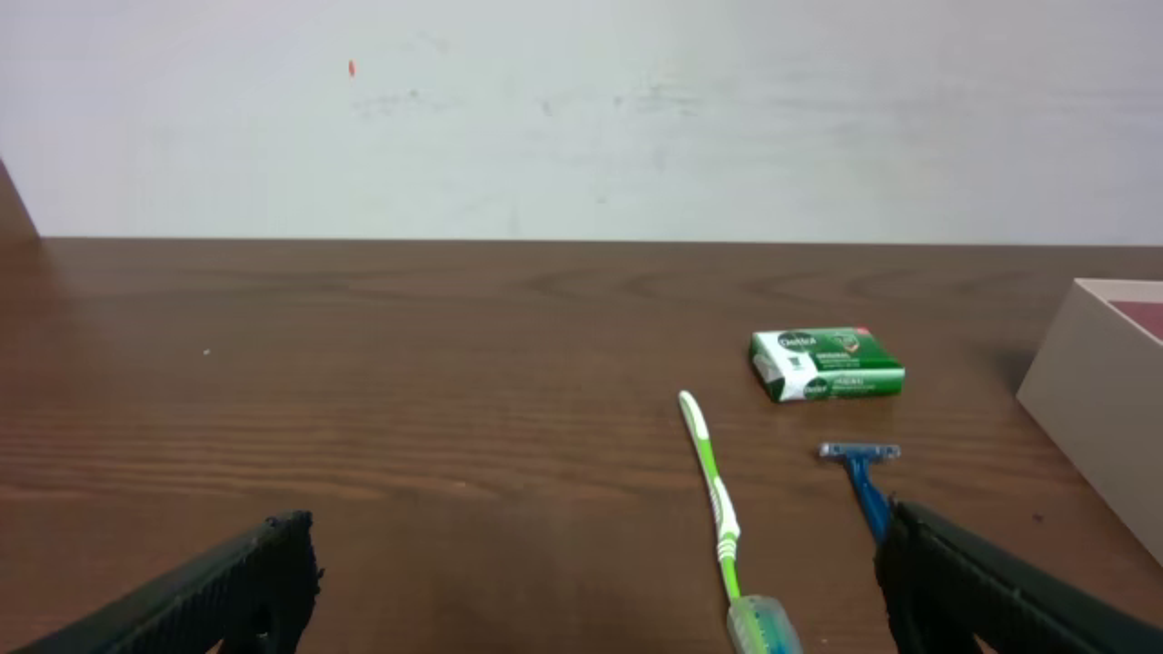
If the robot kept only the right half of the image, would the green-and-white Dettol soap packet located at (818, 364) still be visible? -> yes
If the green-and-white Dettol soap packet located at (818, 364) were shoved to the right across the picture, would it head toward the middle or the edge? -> the edge
